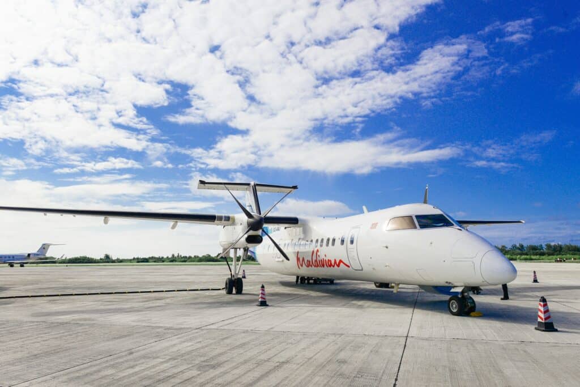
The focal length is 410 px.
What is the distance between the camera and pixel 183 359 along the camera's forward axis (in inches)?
243

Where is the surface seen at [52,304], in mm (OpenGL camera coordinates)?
(-7991, -3734, -13695)

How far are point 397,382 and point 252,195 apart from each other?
1279 centimetres

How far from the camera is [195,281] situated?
1016 inches

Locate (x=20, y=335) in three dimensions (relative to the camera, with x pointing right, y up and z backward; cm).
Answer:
(-544, -286, -821)

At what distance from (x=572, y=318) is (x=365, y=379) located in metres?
7.76

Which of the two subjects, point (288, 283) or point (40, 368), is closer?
point (40, 368)

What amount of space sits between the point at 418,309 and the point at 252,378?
25.7 ft

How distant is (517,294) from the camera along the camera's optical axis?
16141mm

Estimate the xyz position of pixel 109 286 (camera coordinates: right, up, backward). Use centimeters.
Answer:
(-982, -507, -2209)

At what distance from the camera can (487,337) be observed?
766 cm

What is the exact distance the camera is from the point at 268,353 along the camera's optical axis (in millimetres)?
6523

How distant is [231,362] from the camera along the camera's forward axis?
5.96 m

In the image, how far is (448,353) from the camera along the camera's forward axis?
651 cm

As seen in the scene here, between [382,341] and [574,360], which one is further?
[382,341]

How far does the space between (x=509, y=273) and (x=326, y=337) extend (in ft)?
14.4

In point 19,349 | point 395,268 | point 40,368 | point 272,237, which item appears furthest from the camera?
point 272,237

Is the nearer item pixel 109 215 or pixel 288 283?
pixel 109 215

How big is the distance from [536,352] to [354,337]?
2.99 meters

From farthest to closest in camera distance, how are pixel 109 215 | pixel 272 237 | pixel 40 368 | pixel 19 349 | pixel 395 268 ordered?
1. pixel 272 237
2. pixel 109 215
3. pixel 395 268
4. pixel 19 349
5. pixel 40 368

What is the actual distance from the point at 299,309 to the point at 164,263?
212ft

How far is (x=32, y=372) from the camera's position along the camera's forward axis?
5562 mm

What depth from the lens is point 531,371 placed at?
5.47 m
